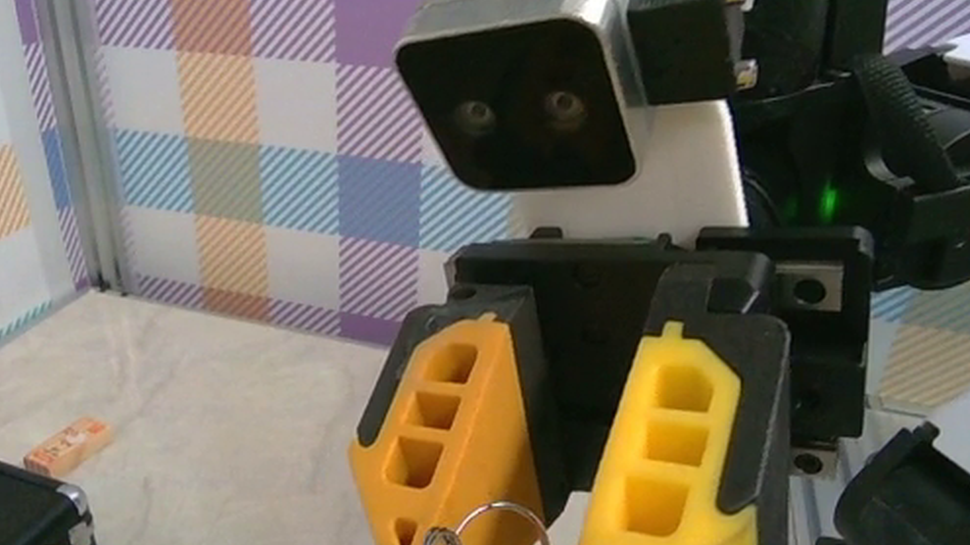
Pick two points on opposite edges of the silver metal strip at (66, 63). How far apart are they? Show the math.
Actual size ≈ 4.7 cm
Edges: (48, 66), (94, 59)
Size in the image = sqrt((94 - 48)^2 + (66 - 59)^2) = 47 px
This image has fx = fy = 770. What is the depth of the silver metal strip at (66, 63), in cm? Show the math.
Distance from the camera = focal length * actual size / size in the image = 770 * 4.7 / 47 = 77.0 cm
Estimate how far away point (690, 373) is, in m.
0.137
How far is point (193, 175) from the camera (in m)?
0.838
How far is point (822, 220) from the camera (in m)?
0.239
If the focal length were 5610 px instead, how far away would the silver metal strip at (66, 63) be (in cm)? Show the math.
Distance from the camera = focal length * actual size / size in the image = 5610 * 4.7 / 47 = 561.0 cm
